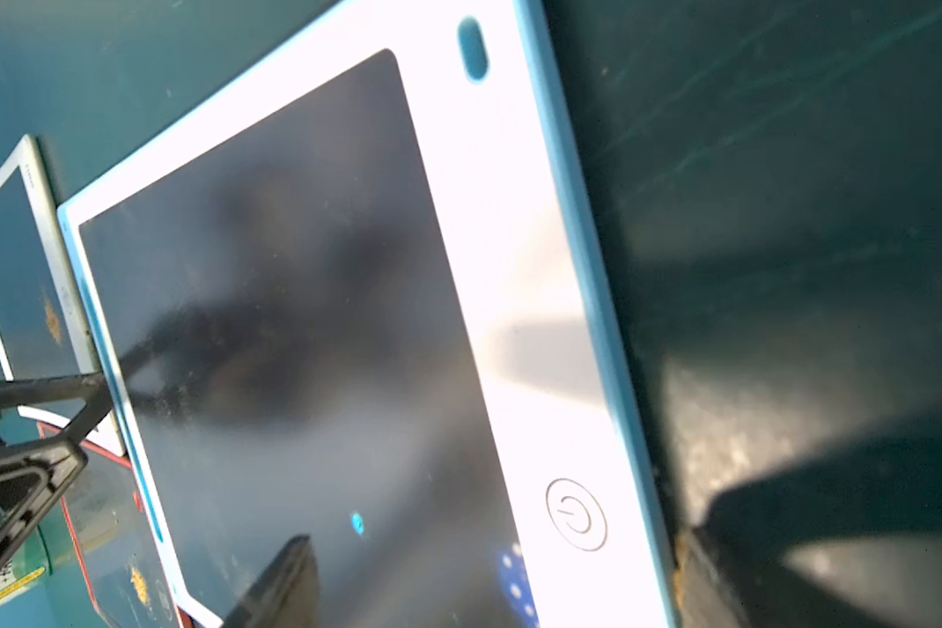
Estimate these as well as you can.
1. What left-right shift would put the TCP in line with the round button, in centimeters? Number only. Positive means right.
+1.6
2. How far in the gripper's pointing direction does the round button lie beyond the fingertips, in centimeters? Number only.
1.3
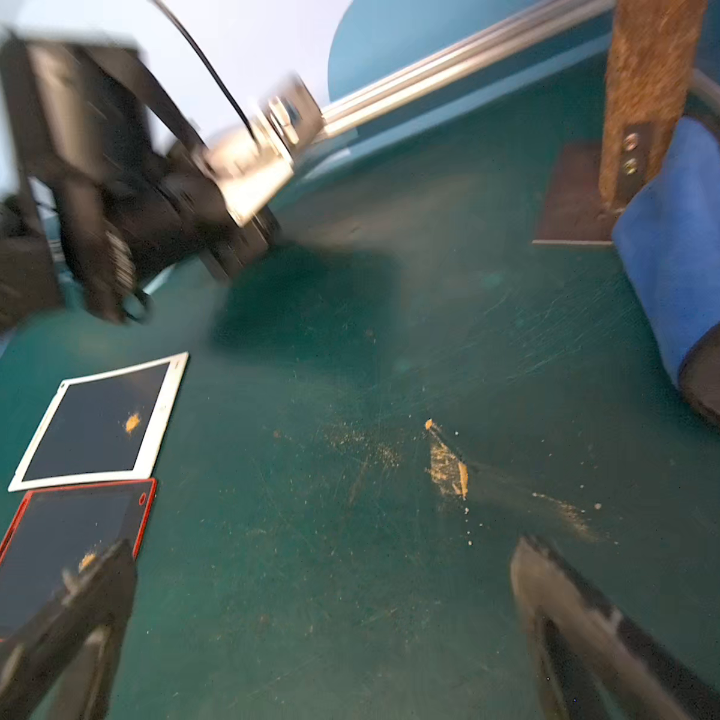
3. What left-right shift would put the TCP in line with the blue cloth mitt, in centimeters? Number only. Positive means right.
+23.8
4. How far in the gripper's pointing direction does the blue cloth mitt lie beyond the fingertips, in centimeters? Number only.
19.2
